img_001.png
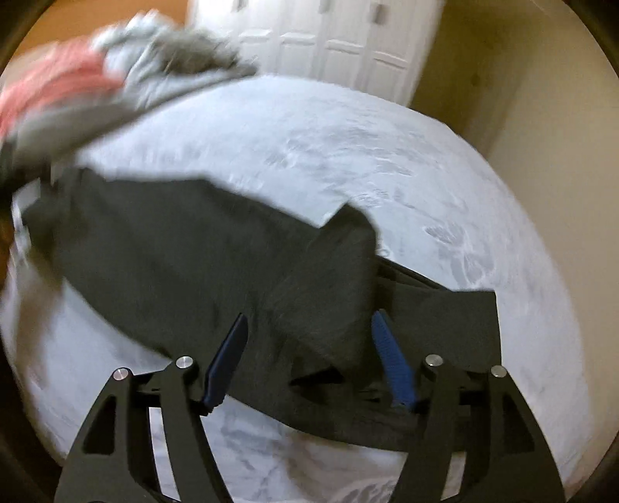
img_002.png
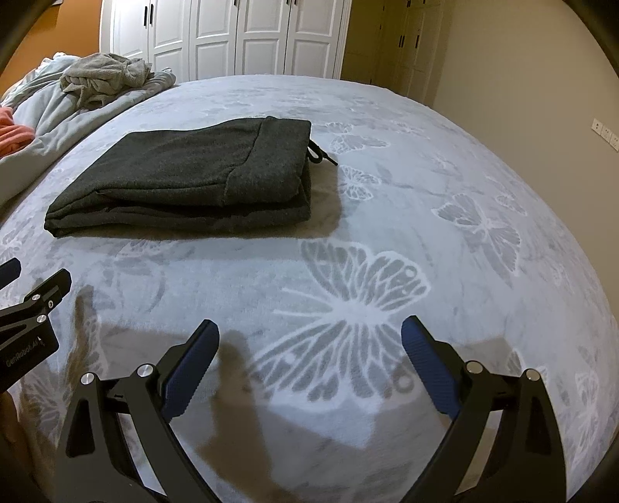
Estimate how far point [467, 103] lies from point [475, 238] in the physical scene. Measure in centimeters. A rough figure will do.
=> About 227 centimetres.
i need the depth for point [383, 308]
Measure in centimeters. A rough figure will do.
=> It's roughly 14 centimetres from the lens.
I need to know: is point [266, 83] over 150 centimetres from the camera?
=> no
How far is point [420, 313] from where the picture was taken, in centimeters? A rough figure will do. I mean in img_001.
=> 20 centimetres or so.
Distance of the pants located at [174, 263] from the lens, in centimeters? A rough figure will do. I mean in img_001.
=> I'd estimate 20 centimetres.
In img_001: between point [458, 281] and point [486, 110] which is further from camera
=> Farther: point [486, 110]
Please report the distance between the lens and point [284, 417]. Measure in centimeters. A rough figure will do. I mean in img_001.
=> Approximately 13 centimetres.
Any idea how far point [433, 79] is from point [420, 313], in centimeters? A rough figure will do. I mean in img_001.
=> roughly 416 centimetres
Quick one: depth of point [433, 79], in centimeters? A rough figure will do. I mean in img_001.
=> 263 centimetres, roughly.
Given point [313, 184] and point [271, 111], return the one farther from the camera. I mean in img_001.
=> That's point [271, 111].
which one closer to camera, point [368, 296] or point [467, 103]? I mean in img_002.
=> Pretty sure it's point [368, 296].
